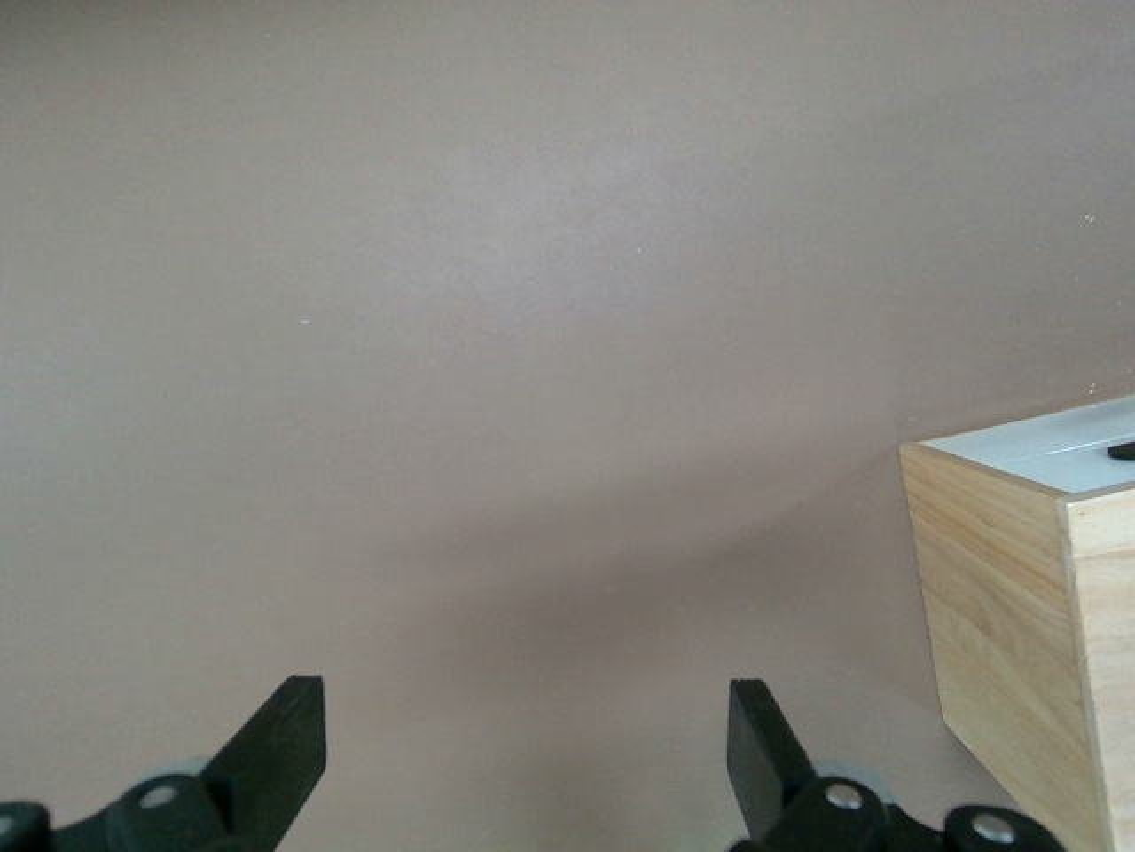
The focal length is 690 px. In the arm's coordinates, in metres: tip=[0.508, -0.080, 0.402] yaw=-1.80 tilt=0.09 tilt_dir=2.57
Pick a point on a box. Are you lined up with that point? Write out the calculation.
Box: at (1022, 506)
Going straight down, the gripper lands at: (575, 424)
Gap right in the image ≈ 0.272 m
Gap up in the image ≈ -0.028 m
Image right, in the arm's axes = (cos(yaw), sin(yaw)) = (cos(-1.80), sin(-1.80)) = (-0.227, -0.974)
Image up, in the arm's axes = (-sin(yaw), cos(yaw)) = (0.974, -0.227)
Move = gap right * image right + gap up * image up = 0.272 * (-0.227, -0.974) + (-0.028) * (0.974, -0.227) = (-0.089, -0.259) m
New position = tip + move = (0.508, -0.080) + (-0.089, -0.259) = (0.419, -0.339) m
Distance to move = sqrt((-0.089)^2 + (-0.259)^2) = 0.274 m
Lined up (within 0.02 m)? 0.274 >= 0.02, so no
